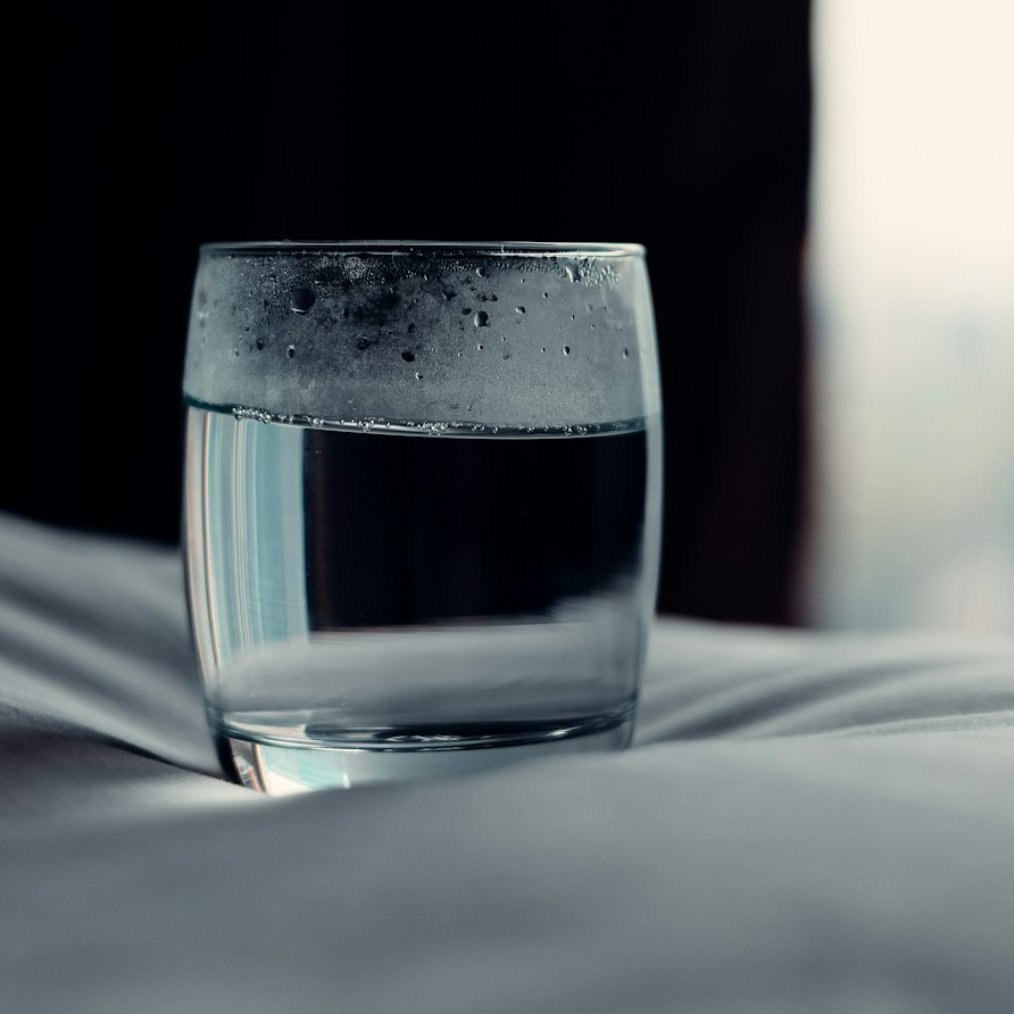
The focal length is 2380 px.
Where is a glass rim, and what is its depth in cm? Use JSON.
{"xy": [435, 248], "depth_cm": 39.2}
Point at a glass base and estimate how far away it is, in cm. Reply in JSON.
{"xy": [406, 755], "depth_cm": 38.8}
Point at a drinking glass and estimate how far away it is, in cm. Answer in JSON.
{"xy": [420, 504], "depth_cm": 38.6}
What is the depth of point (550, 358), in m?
0.401
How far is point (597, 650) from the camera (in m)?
0.400
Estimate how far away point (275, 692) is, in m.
0.396
